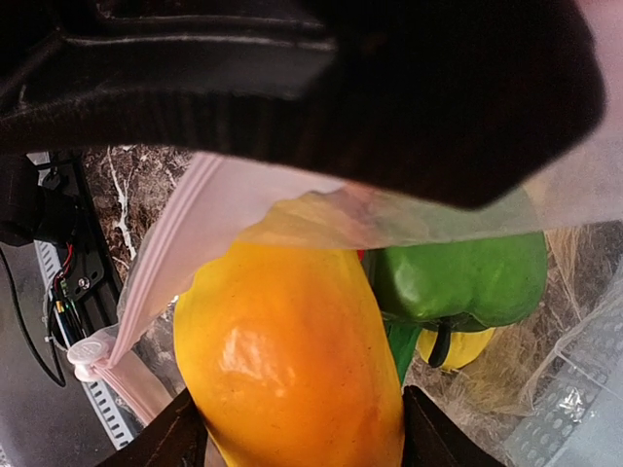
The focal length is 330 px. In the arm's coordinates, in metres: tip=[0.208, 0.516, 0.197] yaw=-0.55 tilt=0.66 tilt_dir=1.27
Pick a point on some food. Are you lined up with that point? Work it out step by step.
Food: pixel (284, 355)
Where the gripper would land if lowered straight down: (303, 403)
Gap right in the picture ≈ 0.001 m
Gap up in the picture ≈ 0.021 m
Picture right, in the arm's axes = (cos(yaw), sin(yaw)) = (cos(-0.55), sin(-0.55)) = (0.853, -0.523)
Picture up, in the arm's axes = (-sin(yaw), cos(yaw)) = (0.523, 0.853)
Move = gap right × picture right + gap up × picture up = 0.001 × (0.853, -0.523) + 0.021 × (0.523, 0.853) = (0.012, 0.017) m
Goal = tip + move = (0.208, 0.516) + (0.012, 0.017) = (0.220, 0.533) m
Length of the move = √(0.012² + 0.017²) = 0.021 m
Lined up (within 0.02 m)? 0.021 ≥ 0.02, so no
